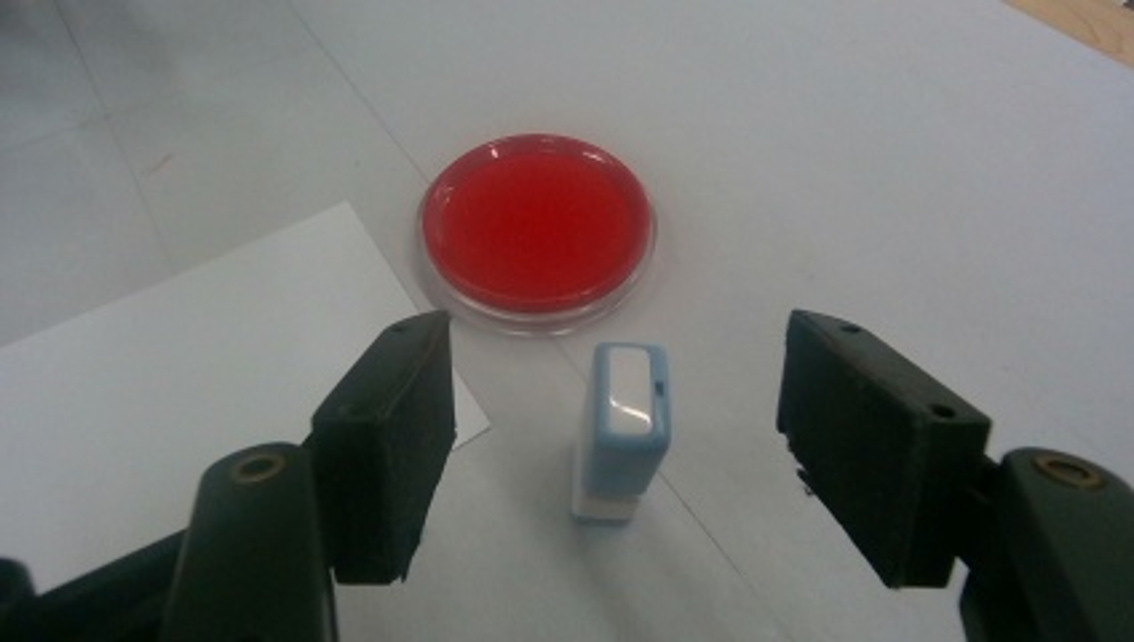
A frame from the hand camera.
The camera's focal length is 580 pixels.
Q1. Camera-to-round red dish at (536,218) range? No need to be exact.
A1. It's roughly 196 millimeters from the lens.

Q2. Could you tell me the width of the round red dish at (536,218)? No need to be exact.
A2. Looks like 75 millimeters.

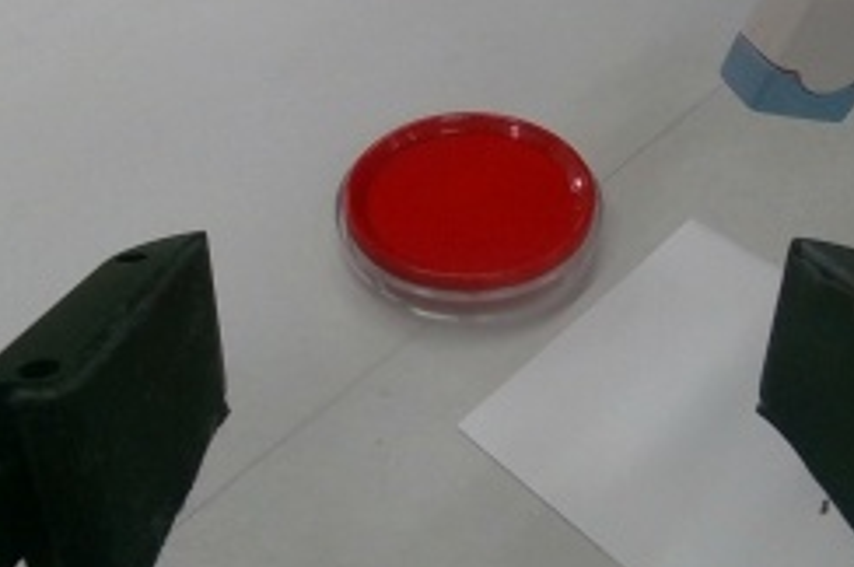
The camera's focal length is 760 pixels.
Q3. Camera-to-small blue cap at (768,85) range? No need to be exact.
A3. It's roughly 152 millimeters from the lens.

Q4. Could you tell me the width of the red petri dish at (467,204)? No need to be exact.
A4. Looks like 75 millimeters.

